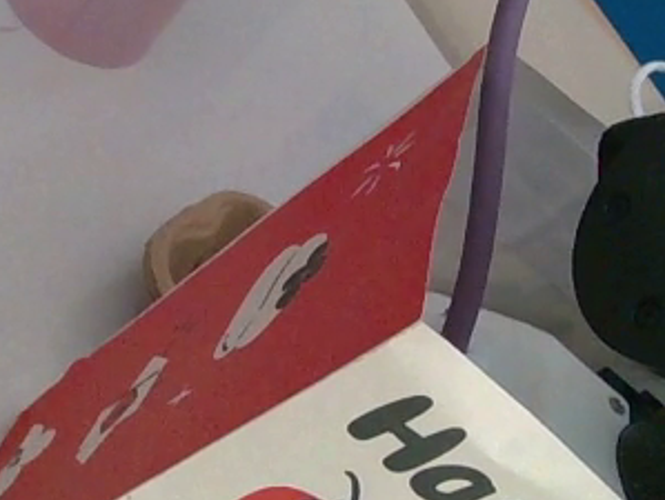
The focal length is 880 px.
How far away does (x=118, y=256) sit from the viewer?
0.45m

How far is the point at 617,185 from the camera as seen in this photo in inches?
7.32

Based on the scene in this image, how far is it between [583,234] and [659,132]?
26 millimetres

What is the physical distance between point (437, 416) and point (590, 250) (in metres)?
0.05

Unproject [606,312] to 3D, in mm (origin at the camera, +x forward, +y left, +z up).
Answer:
(178, -53, -12)

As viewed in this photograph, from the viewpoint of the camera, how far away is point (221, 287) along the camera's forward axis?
0.26m

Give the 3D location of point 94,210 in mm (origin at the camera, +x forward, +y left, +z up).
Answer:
(456, 127, 21)

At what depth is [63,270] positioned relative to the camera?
1.393ft

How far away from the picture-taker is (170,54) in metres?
0.56

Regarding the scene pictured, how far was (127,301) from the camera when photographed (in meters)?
0.44

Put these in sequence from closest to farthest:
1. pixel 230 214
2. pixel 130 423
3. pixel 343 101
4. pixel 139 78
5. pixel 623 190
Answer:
pixel 623 190 < pixel 130 423 < pixel 230 214 < pixel 139 78 < pixel 343 101

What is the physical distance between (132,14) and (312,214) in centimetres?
29.1

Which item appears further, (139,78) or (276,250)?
(139,78)

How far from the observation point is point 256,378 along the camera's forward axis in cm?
18.7

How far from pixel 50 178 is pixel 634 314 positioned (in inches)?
13.61

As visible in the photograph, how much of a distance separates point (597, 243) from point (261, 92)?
445mm

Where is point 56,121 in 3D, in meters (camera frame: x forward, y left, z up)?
(0.467, 0.152, 0.071)

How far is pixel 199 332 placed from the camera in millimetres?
247

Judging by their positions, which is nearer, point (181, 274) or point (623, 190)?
point (623, 190)

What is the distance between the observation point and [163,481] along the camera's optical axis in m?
0.19

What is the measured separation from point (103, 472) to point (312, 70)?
0.48m

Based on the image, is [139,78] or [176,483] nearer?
[176,483]

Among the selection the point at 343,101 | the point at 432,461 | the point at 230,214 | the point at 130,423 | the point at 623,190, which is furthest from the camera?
the point at 343,101
